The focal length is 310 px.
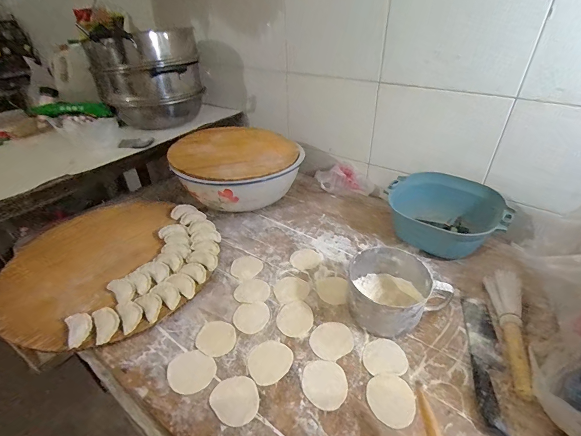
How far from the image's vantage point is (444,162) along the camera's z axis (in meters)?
0.960

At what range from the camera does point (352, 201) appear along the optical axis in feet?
3.097

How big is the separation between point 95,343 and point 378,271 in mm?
531

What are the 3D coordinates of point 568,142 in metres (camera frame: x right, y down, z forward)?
(0.622, -0.170, 0.695)

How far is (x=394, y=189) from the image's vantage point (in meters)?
0.785

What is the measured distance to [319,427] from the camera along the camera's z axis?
1.449ft

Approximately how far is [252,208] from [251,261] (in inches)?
7.58

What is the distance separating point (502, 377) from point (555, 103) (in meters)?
0.588

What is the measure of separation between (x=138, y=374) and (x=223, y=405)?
6.04 inches

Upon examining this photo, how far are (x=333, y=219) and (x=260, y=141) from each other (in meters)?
0.345

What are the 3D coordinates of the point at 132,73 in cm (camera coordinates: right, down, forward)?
(-45.1, -41.2, 88.8)

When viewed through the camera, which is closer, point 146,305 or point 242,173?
point 146,305

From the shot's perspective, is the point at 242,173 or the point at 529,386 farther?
the point at 242,173

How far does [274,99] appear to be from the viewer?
1129mm

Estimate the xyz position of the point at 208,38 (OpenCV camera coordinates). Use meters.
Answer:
(-0.297, -0.649, 1.129)

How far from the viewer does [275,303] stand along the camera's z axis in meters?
0.615

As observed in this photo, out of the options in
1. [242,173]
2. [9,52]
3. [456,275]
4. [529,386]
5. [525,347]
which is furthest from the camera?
[9,52]

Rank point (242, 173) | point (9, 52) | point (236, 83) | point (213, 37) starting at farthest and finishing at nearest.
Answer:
point (236, 83)
point (213, 37)
point (9, 52)
point (242, 173)

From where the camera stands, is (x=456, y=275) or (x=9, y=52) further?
(x=9, y=52)

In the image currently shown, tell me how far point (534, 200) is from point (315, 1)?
2.789 ft

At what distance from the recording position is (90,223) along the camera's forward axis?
0.757 meters

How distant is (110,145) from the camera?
3.427 ft

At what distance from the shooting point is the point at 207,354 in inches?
20.78
